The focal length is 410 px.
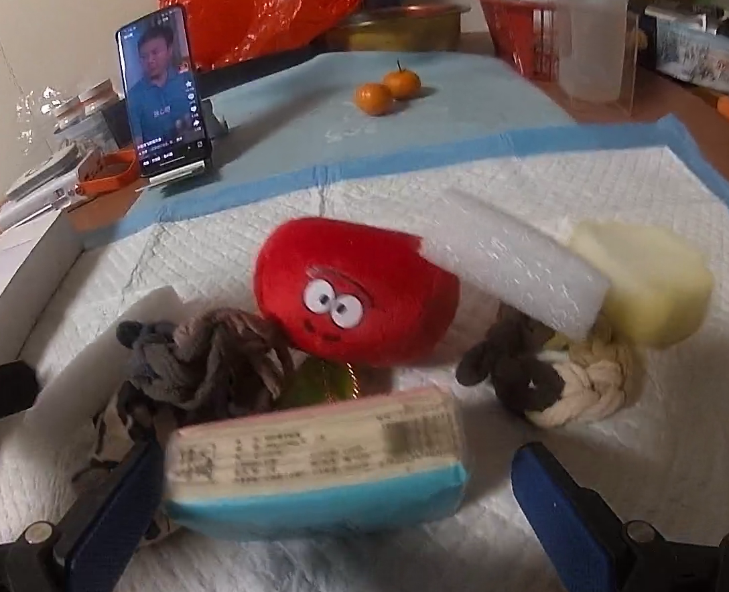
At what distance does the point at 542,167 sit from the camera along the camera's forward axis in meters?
0.252

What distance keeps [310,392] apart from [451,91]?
366 mm

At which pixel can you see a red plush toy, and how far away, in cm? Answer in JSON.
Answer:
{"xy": [354, 290], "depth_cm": 11.5}

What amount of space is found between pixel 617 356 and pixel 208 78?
0.529m

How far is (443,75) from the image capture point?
0.430 metres

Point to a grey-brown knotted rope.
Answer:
[210, 357]

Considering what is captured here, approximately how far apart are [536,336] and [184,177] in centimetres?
30.6

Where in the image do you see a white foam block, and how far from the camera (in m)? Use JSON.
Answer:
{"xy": [525, 267], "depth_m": 0.099}

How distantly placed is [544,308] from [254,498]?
0.278 feet

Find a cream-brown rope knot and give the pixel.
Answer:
[559, 378]

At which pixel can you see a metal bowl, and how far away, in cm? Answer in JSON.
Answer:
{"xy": [398, 27], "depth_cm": 41.3}

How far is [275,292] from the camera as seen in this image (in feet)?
0.403

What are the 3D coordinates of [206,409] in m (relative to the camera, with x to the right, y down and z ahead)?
(-0.045, 0.032, 0.110)

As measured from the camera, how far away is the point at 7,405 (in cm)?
9.7

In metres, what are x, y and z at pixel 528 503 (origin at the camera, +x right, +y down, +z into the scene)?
(0.045, 0.055, 0.095)

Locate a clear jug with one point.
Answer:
[595,29]

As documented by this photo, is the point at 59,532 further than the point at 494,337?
No

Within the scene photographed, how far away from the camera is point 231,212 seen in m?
0.274

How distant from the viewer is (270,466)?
8.6 centimetres

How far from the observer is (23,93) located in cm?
58.1

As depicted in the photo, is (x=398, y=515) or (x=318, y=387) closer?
(x=398, y=515)

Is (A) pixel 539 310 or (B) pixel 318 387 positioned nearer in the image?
(A) pixel 539 310

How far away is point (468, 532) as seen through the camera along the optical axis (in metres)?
0.111
